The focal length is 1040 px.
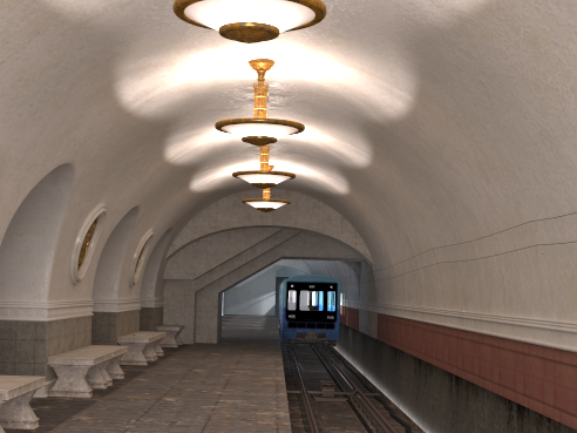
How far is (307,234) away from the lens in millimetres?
28460

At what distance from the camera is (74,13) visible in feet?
26.8

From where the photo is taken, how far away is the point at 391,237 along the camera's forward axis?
20.8m

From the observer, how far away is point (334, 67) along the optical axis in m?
11.5

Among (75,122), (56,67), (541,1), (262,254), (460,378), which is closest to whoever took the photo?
(541,1)

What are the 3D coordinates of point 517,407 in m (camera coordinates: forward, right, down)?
(11.76, 2.57, 2.15)

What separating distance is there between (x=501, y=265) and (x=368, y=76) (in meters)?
2.68

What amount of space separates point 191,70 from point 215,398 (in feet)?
14.9

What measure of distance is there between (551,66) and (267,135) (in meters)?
4.49

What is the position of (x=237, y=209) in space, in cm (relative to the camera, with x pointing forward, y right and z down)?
(2601, -128, -18)

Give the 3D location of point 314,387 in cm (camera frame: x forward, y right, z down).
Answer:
(2834, 71, 467)

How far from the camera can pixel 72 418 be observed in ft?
36.7

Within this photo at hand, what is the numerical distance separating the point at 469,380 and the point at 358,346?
1972 centimetres

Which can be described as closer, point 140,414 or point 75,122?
point 75,122

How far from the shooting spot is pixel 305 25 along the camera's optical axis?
7.07 m

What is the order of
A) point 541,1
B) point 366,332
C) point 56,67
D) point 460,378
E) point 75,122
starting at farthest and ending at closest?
point 366,332 > point 460,378 > point 75,122 > point 56,67 > point 541,1

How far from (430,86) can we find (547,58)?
287 cm

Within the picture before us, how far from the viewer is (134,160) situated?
1478 cm

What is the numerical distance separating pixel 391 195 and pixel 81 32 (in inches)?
378

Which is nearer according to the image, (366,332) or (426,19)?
(426,19)

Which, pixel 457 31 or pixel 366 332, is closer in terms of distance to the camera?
pixel 457 31

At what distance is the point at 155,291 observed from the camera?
83.4ft

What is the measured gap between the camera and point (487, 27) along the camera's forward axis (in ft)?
25.8
